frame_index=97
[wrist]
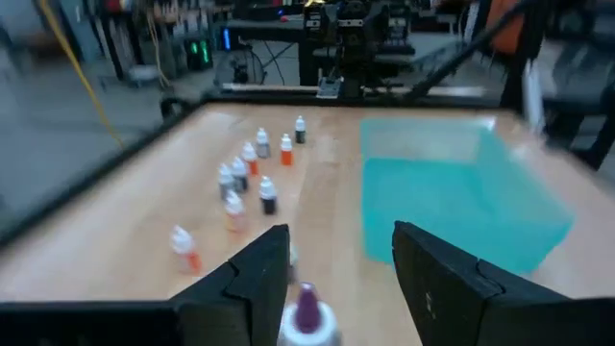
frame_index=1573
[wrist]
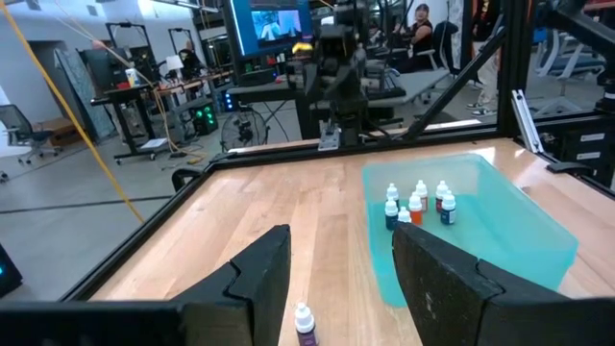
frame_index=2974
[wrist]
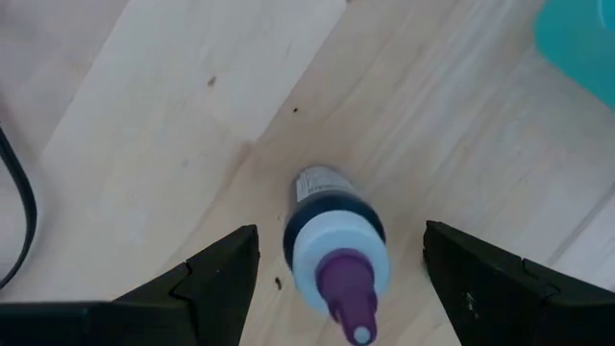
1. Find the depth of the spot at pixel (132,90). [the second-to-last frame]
That's 3.63 m.
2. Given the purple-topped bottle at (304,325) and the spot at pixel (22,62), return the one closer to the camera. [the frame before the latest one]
The purple-topped bottle at (304,325) is nearer the lens.
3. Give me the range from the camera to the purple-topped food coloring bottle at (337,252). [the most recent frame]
It's roughly 0.08 m from the lens.
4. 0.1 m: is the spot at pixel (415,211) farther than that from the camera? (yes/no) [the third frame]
Yes.
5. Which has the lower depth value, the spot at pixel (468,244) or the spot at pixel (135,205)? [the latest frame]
It's the spot at pixel (468,244).
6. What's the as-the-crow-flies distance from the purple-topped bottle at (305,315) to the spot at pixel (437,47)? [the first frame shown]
Just about 1.12 m.
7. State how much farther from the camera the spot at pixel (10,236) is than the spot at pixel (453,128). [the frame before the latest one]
1.98 m.
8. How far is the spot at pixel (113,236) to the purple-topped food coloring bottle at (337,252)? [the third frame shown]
That's roughly 0.15 m.
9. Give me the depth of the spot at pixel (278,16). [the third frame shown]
Around 0.17 m.
